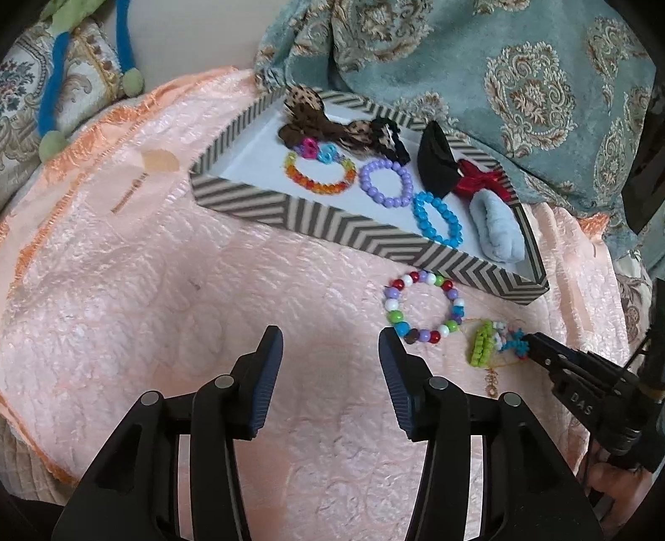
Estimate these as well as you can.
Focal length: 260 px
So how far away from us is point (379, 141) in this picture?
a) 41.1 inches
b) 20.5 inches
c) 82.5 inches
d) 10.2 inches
d

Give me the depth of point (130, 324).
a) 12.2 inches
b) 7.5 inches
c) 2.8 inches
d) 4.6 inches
d

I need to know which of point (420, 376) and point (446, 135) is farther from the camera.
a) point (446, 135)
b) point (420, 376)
a

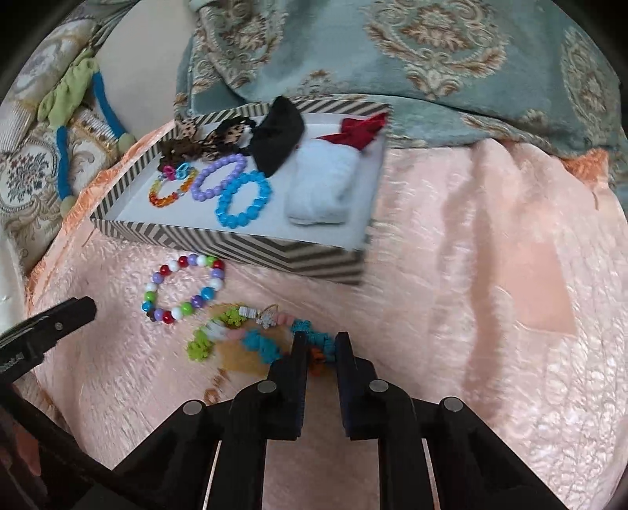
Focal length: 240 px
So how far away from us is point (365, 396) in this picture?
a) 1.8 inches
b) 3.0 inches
b

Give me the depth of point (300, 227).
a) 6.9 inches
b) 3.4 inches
a

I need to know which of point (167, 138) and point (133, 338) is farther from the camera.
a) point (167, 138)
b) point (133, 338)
a

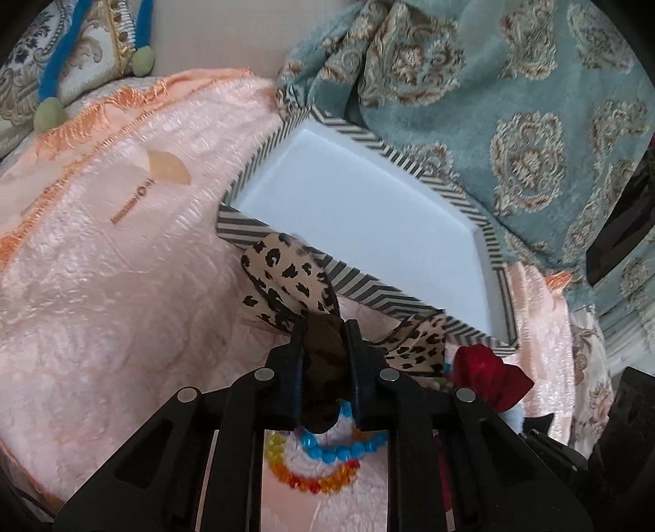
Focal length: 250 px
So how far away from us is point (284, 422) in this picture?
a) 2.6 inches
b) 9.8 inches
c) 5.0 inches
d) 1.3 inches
a

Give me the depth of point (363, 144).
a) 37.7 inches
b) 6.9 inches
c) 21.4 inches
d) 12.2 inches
d

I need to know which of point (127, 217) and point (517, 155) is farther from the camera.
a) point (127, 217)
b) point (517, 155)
b

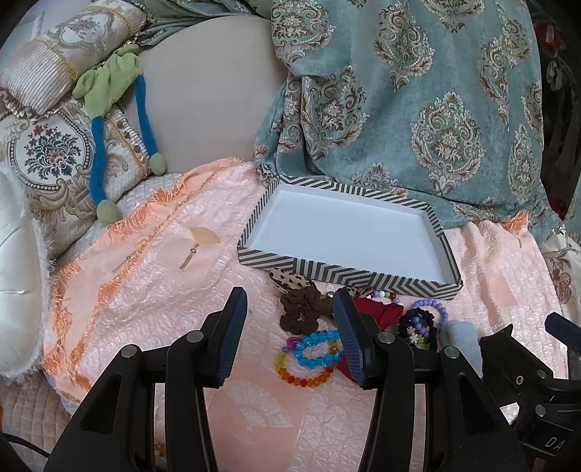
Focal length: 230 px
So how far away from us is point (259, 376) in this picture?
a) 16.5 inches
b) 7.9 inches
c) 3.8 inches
b

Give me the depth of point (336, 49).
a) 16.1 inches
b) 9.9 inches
a

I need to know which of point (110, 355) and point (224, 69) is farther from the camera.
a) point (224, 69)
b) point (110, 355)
a

